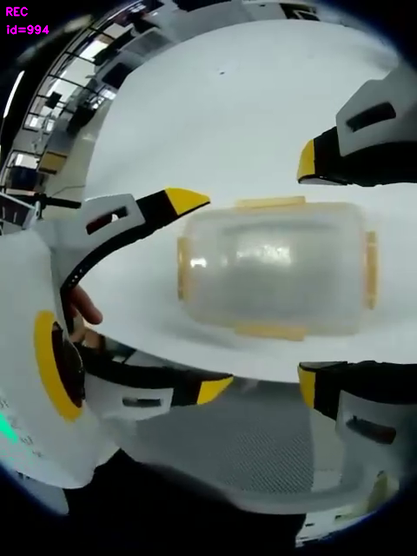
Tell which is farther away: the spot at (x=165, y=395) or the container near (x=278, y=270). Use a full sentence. Between the container near (x=278, y=270) and the spot at (x=165, y=395), the one that lies farther from the camera is the container near (x=278, y=270).
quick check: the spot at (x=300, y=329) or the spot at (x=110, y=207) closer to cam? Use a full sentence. In this photo, of the spot at (x=300, y=329) and the spot at (x=110, y=207), the one closer to the camera is the spot at (x=110, y=207).
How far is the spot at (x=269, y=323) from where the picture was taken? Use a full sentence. The depth at the spot at (x=269, y=323) is 0.217 m.
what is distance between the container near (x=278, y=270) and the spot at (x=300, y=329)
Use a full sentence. In the real scene, the container near (x=278, y=270) and the spot at (x=300, y=329) are separated by 0.077 m, point to point.
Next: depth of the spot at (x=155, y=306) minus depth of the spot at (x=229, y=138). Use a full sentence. The distance from the camera to the spot at (x=155, y=306) exceeds that to the spot at (x=229, y=138) by 0.073 m.
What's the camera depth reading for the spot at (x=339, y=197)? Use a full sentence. The depth of the spot at (x=339, y=197) is 0.170 m.
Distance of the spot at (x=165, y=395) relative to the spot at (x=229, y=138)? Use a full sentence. The Euclidean distance from the spot at (x=229, y=138) to the spot at (x=165, y=395) measures 0.316 m.
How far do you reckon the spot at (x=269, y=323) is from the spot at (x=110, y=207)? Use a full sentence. The spot at (x=269, y=323) and the spot at (x=110, y=207) are 0.207 m apart.
